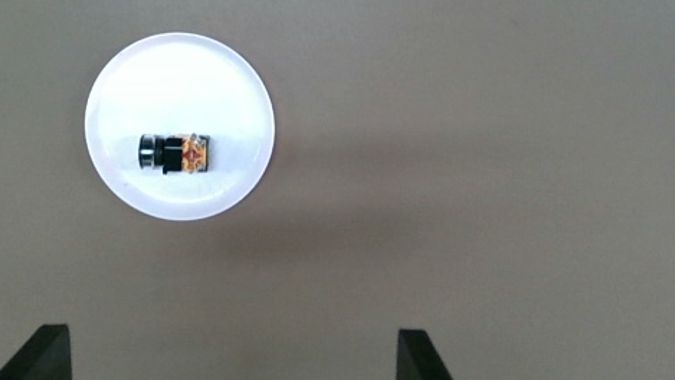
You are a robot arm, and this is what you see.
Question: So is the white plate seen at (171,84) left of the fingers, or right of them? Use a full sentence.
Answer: Relative to the gripper, the white plate is on the left.

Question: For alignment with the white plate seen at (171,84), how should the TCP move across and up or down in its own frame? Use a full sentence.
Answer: To line the gripper up with the white plate seen at (171,84) in its own frame, it should move 8.6cm left and 7.0cm up.

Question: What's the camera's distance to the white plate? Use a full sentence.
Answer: The white plate is at a depth of 54.3cm.

